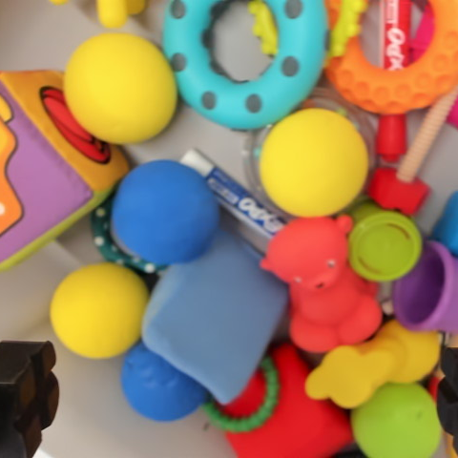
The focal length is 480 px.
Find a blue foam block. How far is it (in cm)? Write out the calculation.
Position in the image: (216, 307)
Opposite edges: (176, 367), (259, 259)
Span in pixels = √((259 − 176)² + (367 − 259)²) = 136 px
True span ≈ 8.8 cm
Depth = focal length × true span ÷ span in pixels = 480 × 8.8 ÷ 136 = 31.1 cm
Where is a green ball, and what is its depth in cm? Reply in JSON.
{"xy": [396, 425], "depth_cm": 31.5}
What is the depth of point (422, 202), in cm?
30.3
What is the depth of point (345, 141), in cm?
26.0
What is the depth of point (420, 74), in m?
0.26
